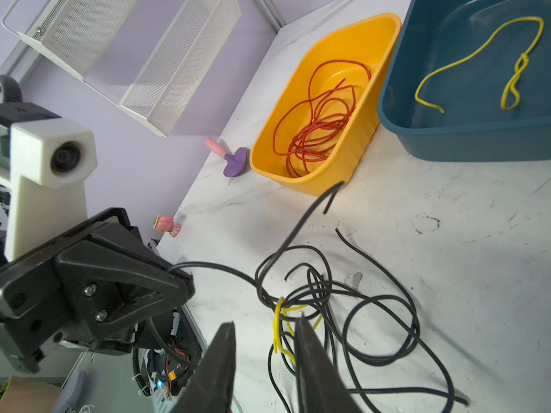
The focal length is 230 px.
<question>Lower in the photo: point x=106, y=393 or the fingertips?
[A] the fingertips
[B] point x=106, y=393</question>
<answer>B</answer>
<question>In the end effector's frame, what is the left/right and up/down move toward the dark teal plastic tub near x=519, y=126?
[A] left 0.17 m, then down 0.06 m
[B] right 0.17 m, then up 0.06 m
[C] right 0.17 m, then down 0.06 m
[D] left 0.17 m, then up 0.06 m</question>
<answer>B</answer>
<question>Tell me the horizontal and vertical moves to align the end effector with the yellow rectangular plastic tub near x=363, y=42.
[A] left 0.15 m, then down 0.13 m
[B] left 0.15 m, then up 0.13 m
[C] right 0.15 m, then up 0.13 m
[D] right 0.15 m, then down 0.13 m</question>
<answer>C</answer>
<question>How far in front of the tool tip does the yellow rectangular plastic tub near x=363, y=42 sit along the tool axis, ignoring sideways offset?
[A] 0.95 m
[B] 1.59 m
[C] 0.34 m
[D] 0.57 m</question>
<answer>C</answer>
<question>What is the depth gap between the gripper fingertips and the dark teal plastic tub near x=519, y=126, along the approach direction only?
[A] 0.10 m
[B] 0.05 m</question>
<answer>A</answer>
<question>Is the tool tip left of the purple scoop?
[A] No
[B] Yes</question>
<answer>A</answer>
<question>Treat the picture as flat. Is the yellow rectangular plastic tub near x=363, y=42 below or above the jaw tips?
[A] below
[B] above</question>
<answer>B</answer>
